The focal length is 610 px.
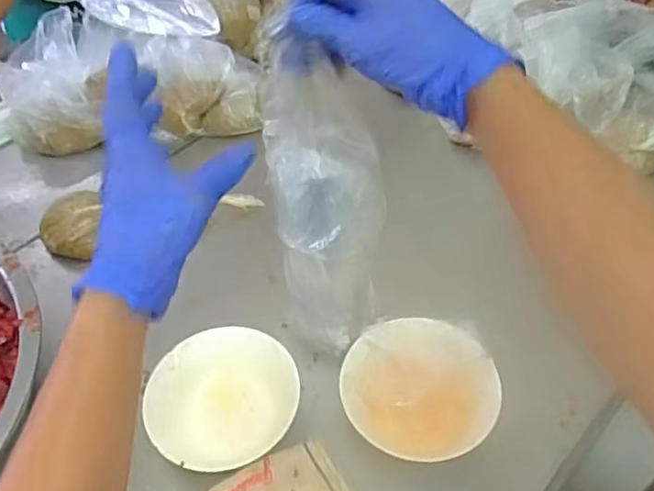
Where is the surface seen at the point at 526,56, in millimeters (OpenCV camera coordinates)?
(253, -240, 772)

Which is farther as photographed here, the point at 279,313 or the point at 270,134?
the point at 279,313

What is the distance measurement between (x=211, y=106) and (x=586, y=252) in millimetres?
672

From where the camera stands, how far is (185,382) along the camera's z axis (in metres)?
0.58

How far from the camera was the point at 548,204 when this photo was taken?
332mm

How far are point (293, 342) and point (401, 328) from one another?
0.12 m

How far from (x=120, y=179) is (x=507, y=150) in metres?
0.23

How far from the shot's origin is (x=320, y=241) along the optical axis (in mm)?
521

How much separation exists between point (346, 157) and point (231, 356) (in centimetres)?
24.8

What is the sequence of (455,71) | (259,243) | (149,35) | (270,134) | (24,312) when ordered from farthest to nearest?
(149,35) → (259,243) → (24,312) → (270,134) → (455,71)

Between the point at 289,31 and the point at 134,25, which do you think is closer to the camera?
the point at 289,31

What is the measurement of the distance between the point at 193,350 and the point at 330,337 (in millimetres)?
136

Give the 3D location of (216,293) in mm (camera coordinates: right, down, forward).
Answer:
(-128, 55, 695)

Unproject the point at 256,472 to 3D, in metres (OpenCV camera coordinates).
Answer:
(-0.063, 0.203, 0.544)

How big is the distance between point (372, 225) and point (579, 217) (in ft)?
0.74

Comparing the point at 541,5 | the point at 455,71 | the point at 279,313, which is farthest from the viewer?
the point at 541,5

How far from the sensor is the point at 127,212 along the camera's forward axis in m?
0.35

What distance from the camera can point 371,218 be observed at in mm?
517

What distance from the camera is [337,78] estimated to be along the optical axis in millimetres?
431

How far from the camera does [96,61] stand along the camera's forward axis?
90.9 cm

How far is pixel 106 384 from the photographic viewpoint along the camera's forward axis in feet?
1.09

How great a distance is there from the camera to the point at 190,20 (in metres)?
0.91

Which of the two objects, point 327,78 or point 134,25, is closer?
point 327,78
